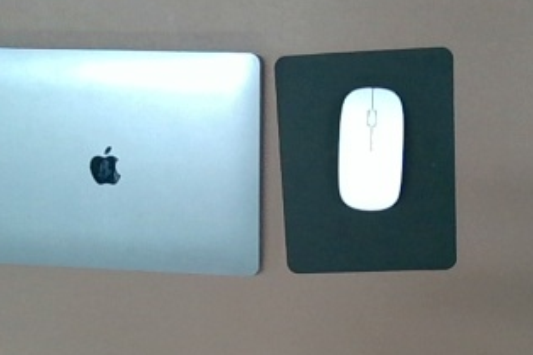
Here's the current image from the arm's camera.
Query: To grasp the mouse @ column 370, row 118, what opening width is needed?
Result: 5.9 cm
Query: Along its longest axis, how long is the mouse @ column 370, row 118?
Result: 11.3 cm
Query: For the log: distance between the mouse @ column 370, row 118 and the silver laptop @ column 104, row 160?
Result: 25.9 cm
